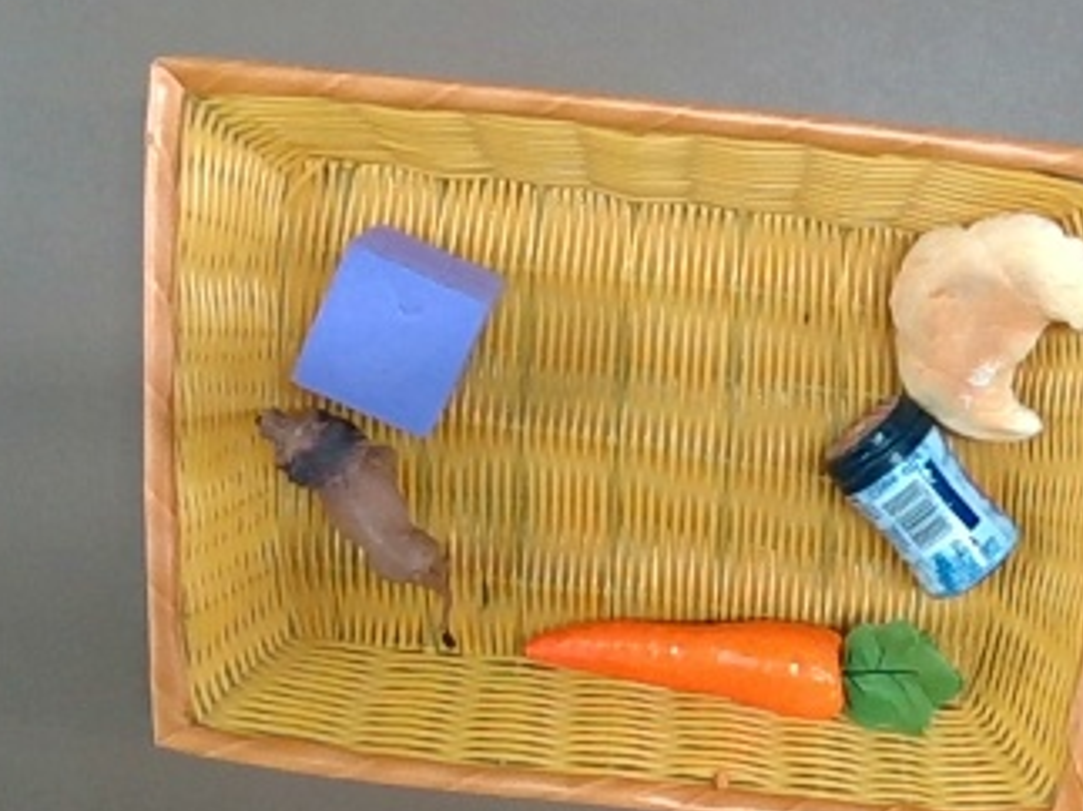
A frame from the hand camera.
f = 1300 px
If you measured both the purple cube at (404,316) and the yellow basket at (685,340), which would turn out narrower? -> the purple cube
Compared with the purple cube at (404,316), which side is the orange toy carrot at (752,661) on in the image, left or right? -> right
The purple cube at (404,316) stays where it is. Does the yellow basket at (685,340) need to be moved left or right to reach it? -> left
